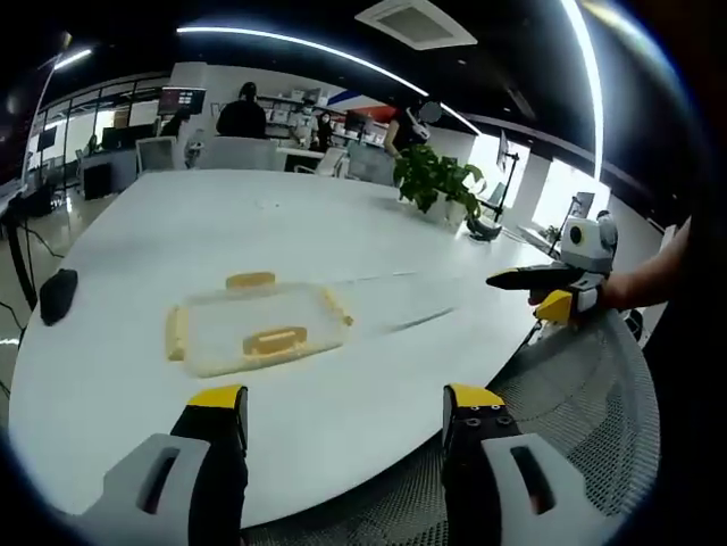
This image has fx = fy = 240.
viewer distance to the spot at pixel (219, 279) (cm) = 28.3
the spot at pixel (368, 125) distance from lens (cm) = 419.4
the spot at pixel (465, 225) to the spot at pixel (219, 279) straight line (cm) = 104.4
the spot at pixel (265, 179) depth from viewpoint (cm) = 87.0
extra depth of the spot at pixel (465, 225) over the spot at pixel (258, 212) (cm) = 50.3
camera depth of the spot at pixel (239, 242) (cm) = 37.8
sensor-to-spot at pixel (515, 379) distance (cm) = 27.2
